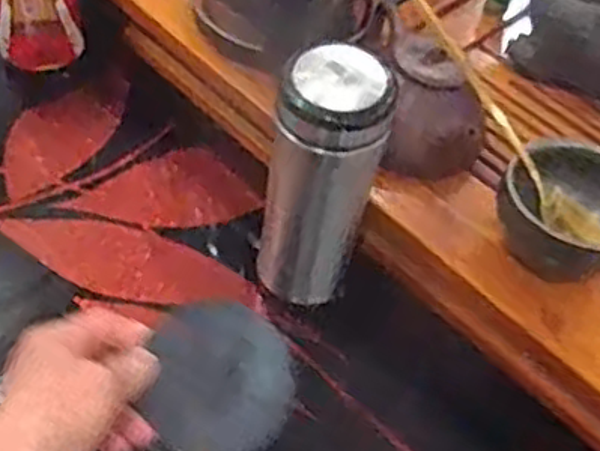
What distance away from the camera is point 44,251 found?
59.3 cm

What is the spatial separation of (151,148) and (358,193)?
215 mm

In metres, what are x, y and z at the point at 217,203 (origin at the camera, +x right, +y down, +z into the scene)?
(-0.060, -0.016, 0.647)

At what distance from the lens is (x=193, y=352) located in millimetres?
512

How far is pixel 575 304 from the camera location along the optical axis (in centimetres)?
54.3

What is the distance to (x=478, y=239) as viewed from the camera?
561 millimetres

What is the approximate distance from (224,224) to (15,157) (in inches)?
6.41

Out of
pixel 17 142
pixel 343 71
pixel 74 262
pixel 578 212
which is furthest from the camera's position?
pixel 17 142

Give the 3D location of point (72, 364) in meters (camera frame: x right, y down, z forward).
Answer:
(-0.113, 0.069, 0.437)

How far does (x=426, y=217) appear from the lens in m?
0.560

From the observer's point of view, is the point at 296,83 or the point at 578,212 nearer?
the point at 296,83

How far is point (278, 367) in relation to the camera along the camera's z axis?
51.5 centimetres

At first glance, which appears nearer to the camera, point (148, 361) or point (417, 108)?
point (148, 361)

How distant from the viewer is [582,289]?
1.789ft

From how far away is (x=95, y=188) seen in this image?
0.644 meters

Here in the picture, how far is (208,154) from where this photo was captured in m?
0.668

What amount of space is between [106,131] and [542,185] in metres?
0.332

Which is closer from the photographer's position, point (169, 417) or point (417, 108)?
point (169, 417)

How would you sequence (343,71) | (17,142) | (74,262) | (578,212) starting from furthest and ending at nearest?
(17,142) > (74,262) > (578,212) > (343,71)

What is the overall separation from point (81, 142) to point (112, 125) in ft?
0.096

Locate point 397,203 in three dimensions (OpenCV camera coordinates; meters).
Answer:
(0.060, -0.013, 0.558)

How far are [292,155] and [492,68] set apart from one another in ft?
0.713

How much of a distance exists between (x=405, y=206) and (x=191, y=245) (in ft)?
0.510
